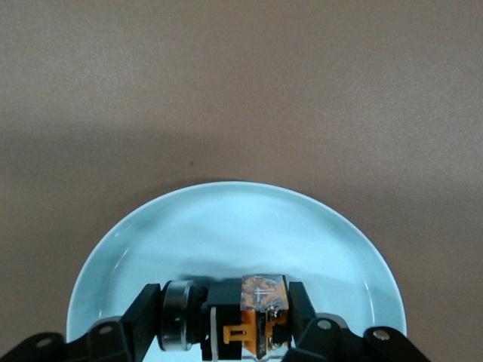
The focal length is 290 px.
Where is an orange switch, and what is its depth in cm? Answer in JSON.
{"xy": [259, 305], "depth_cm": 14.0}
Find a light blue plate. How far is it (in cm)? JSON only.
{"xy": [226, 227], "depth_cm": 17.2}
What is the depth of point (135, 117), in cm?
16.6
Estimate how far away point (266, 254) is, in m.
0.174
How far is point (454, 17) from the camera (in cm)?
15.4
